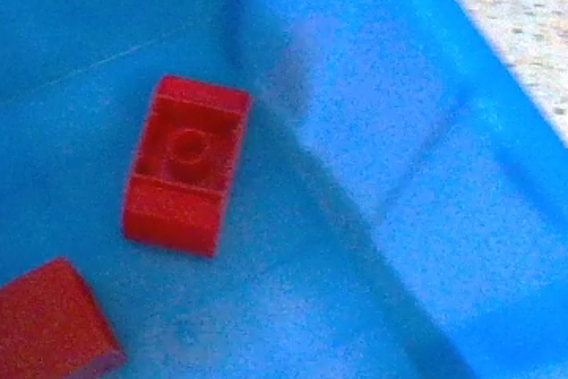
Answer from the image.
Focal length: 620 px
> How long is the red lego at pixel (191, 141), as best you can tell? Give it in cm. Just the number.
5.5
> Width of the red lego at pixel (191, 141) greater than 8 cm?
no
